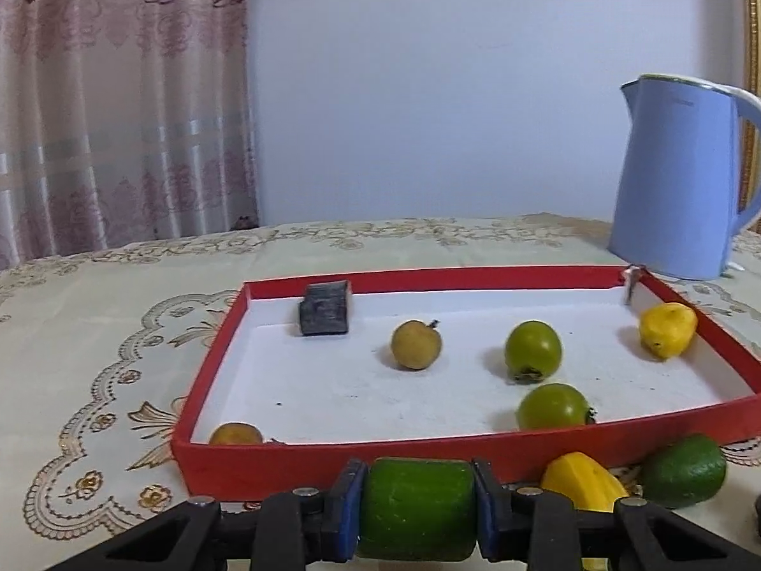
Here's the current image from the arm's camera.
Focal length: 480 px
Sweeping your gaze down the frame from its upper edge, which would you notice first, the green cucumber chunk @ 417,504 or the brown round fruit @ 415,346? Format: JSON
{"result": "the brown round fruit"}
Turn the image upside down: which of the green cucumber chunk @ 417,504 or the brown round fruit @ 415,346 would now appear lower? Format: JSON
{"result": "the brown round fruit"}
